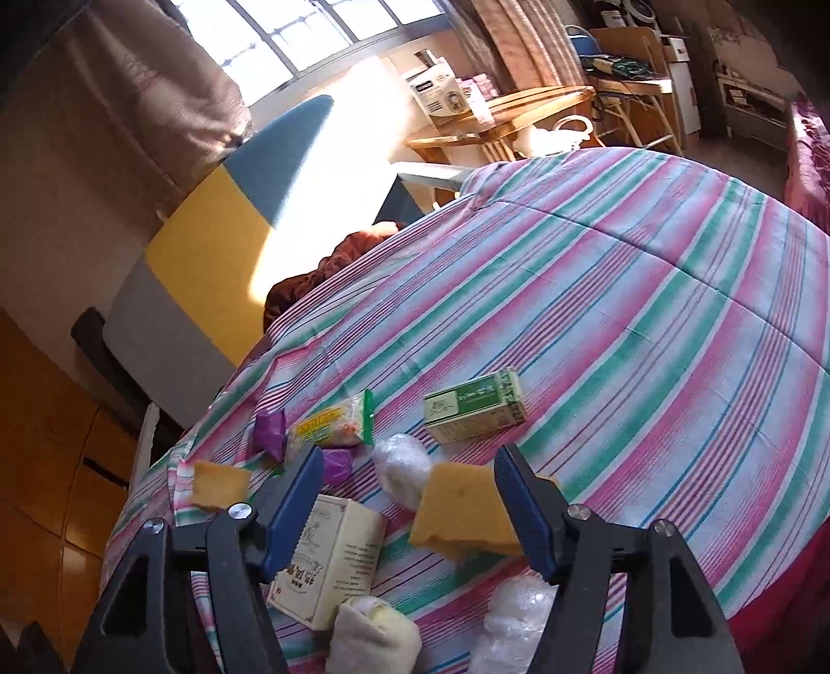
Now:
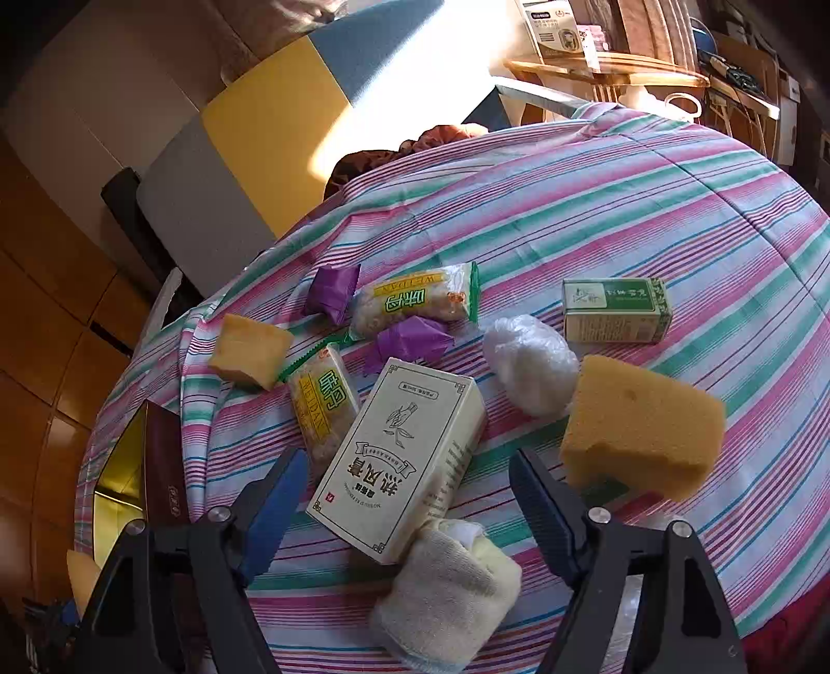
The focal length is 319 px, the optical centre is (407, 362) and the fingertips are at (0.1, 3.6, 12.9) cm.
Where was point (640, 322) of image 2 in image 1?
[493, 415]
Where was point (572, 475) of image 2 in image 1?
[447, 554]
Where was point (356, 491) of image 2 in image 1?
[292, 584]
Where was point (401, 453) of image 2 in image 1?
[313, 557]
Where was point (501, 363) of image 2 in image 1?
[382, 478]
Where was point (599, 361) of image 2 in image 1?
[442, 468]
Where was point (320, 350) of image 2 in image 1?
[268, 483]
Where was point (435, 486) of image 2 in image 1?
[342, 576]
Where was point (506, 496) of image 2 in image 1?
[409, 574]
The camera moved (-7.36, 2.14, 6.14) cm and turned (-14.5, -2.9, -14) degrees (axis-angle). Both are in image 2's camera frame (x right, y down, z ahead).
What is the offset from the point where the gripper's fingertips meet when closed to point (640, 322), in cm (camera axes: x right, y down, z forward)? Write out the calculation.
Same point in image 1: (493, 415)
Lens distortion: too large to triangulate
Depth ≈ 15.2 cm
Right of the camera ≈ 13.9 cm
Down from the camera ≈ -2.4 cm
Offset = (right, down, depth) - fingertips = (13.9, -2.4, 15.2) - (0.1, 3.6, 12.9) = (13.8, -6.0, 2.3) cm
Between the fingers? no
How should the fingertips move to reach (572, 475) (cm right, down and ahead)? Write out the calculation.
Same point in image 1: (447, 554)
Lens distortion: too large to triangulate
Depth ≈ 13.5 cm
Right of the camera ≈ 8.1 cm
Down from the camera ≈ 5.6 cm
Offset = (right, down, depth) - fingertips = (8.1, 5.6, 13.5) - (0.1, 3.6, 12.9) = (8.0, 2.0, 0.6) cm
Between the fingers? no
